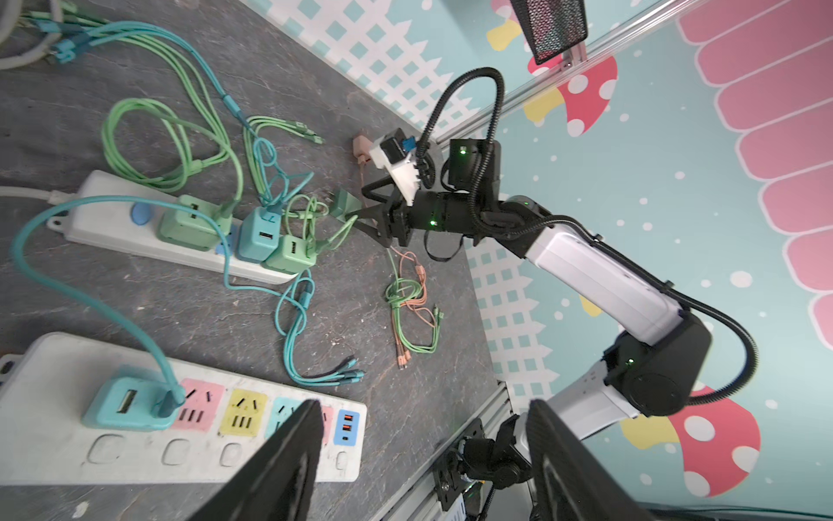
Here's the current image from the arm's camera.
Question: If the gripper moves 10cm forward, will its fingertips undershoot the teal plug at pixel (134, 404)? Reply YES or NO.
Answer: NO.

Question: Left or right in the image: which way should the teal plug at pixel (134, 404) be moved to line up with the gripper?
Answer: Right.

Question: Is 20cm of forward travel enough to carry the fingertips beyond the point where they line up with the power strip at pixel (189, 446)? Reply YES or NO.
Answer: YES.

